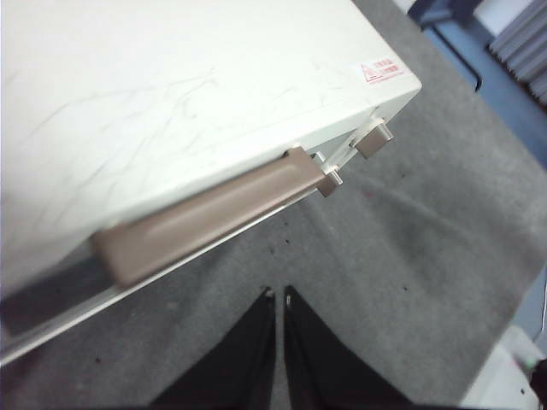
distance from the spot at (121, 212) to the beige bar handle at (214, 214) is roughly 4.5cm
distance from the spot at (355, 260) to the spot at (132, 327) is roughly 25.9cm
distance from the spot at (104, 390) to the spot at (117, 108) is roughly 23.1cm
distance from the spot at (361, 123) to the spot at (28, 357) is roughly 30.7cm
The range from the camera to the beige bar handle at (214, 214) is 19.4cm.
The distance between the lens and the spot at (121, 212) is 16.7cm.
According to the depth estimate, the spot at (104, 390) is 30.2cm from the camera.
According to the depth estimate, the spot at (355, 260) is 46.9cm from the camera.
